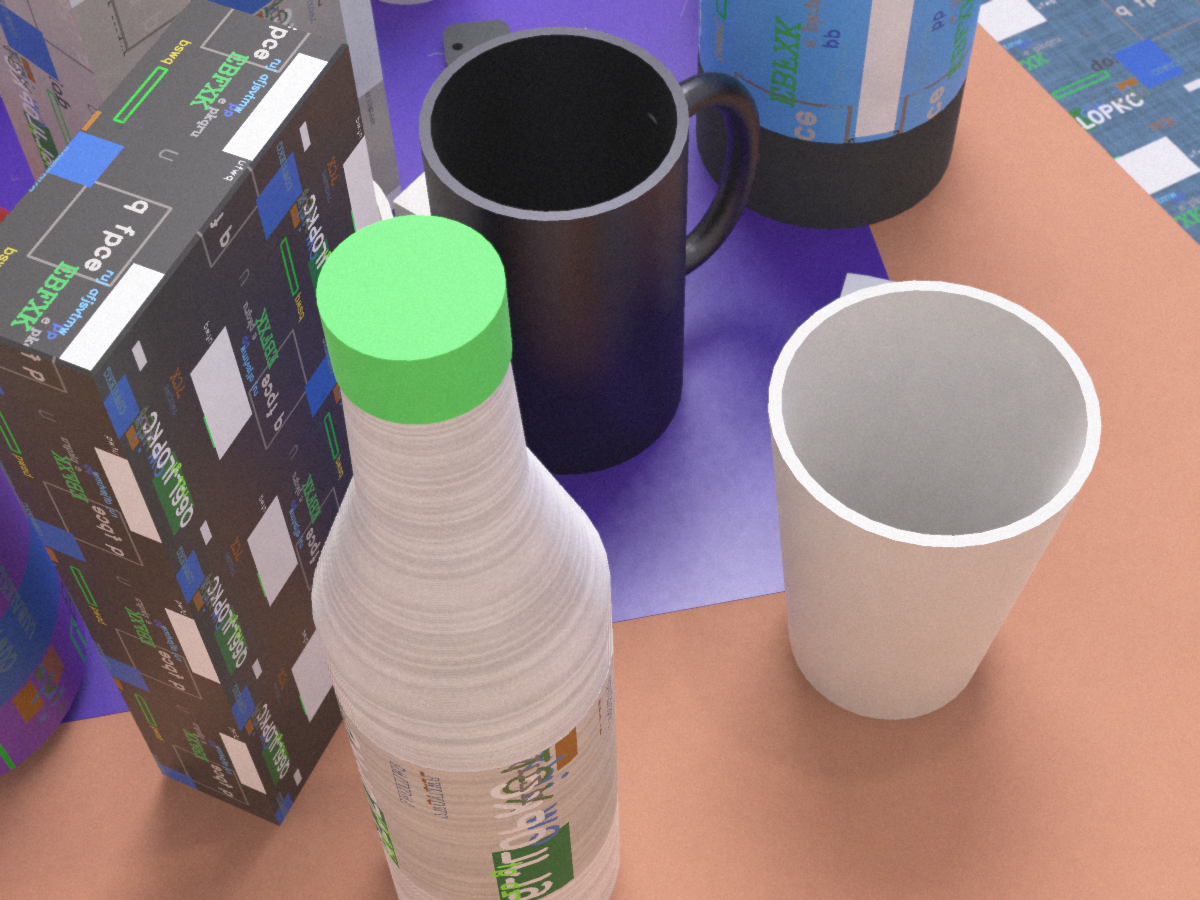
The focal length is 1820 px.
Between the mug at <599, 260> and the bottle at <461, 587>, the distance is 16 centimetres.
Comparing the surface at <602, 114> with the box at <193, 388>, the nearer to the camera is the box at <193, 388>.
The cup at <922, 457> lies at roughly 49 centimetres from the camera.
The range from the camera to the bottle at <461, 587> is 33 centimetres.
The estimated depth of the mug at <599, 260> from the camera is 47 centimetres.
